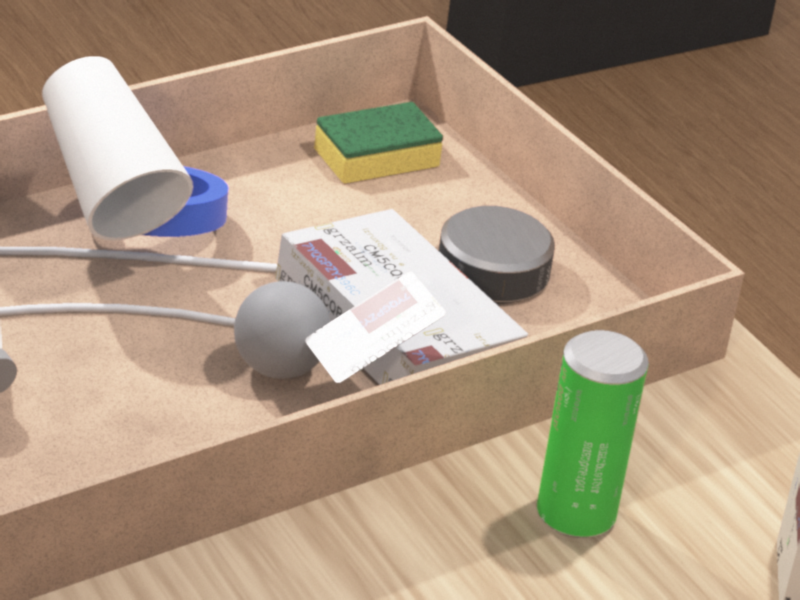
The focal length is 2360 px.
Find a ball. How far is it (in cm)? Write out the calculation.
Location: (279, 329)
Edge pixels: (267, 375), (293, 283)
Apparent size = sqrt((293 - 267)^2 + (375 - 283)^2) = 96 px
Actual size: about 6.4 cm
Depth = focal length * actual size / apparent size = 2360 * 6.4 / 96 = 157.3 cm
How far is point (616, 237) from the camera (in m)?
1.772
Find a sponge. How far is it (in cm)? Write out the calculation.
Location: (378, 142)
Edge pixels: (318, 152), (440, 132)
Apparent size = sqrt((440 - 318)^2 + (152 - 132)^2) = 124 px
Actual size: about 9.7 cm
Depth = focal length * actual size / apparent size = 2360 * 9.7 / 124 = 184.6 cm
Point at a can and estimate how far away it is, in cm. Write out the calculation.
Location: (499, 251)
Edge pixels: (461, 211), (544, 287)
Apparent size = sqrt((544 - 461)^2 + (287 - 211)^2) = 113 px
Actual size: about 8.6 cm
Depth = focal length * actual size / apparent size = 2360 * 8.6 / 113 = 179.6 cm
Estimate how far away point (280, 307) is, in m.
1.590
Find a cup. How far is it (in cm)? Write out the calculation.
Location: (113, 151)
Edge pixels: (85, 58), (149, 230)
Apparent size = sqrt((149 - 85)^2 + (230 - 58)^2) = 184 px
Actual size: about 13.0 cm
Depth = focal length * actual size / apparent size = 2360 * 13.0 / 184 = 166.7 cm
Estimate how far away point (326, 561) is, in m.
1.486
